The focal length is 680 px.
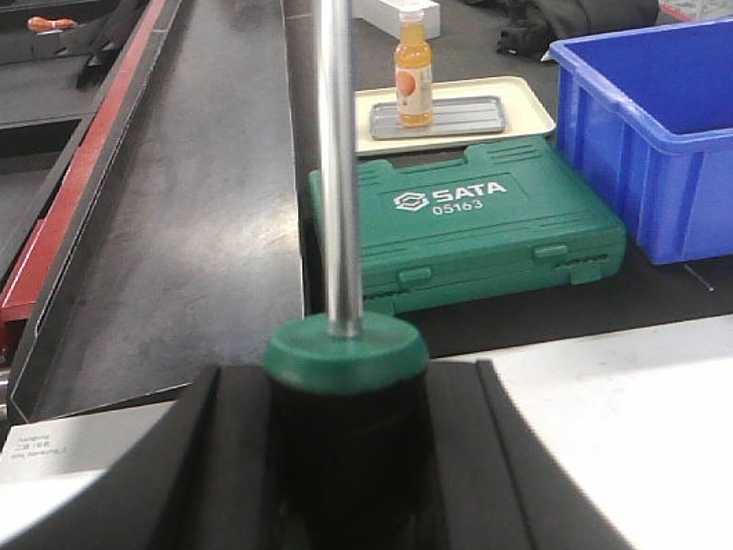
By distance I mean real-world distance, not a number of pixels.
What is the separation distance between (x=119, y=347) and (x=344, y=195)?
0.697 metres

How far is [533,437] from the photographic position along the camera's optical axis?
9.6cm

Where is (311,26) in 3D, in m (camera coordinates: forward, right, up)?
(1.729, -0.143, 0.641)

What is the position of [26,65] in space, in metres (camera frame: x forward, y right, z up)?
(2.034, -1.035, 0.638)

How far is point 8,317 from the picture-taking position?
85.5 centimetres

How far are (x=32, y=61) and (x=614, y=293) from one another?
1940mm

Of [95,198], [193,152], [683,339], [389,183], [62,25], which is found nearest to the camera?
[683,339]

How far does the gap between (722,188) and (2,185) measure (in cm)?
129.0

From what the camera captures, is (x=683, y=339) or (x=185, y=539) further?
(x=683, y=339)

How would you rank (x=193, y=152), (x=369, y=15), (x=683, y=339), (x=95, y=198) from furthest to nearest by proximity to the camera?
1. (x=369, y=15)
2. (x=193, y=152)
3. (x=95, y=198)
4. (x=683, y=339)

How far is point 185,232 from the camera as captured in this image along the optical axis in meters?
0.923

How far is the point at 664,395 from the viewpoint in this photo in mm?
712

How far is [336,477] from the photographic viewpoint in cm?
10.5

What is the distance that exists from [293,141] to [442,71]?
1.748 ft

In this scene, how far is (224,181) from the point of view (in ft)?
3.387

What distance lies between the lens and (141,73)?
1.460m

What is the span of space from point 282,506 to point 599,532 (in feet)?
0.132

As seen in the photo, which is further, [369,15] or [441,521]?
[369,15]

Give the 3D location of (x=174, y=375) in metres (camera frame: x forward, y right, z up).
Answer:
(0.693, -0.194, -0.101)

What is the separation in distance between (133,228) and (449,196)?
446mm

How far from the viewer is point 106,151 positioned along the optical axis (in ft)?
3.734

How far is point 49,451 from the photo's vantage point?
2.364 ft

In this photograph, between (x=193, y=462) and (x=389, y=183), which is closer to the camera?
(x=193, y=462)
